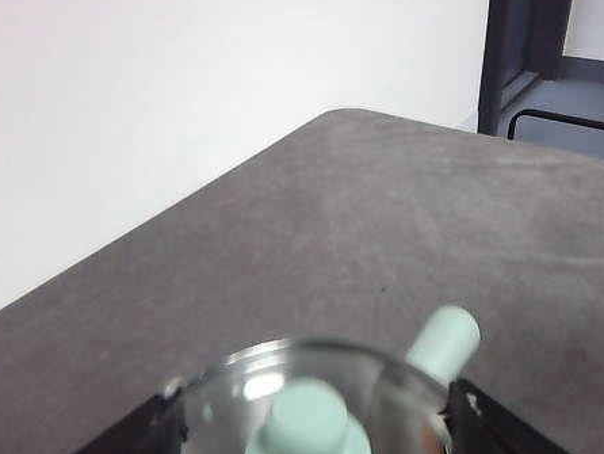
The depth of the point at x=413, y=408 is 29.9 cm.
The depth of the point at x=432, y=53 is 119.8 cm.
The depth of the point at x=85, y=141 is 61.1 cm.
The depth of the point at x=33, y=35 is 54.0 cm.
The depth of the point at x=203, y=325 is 54.6 cm.
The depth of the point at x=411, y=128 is 88.4 cm.
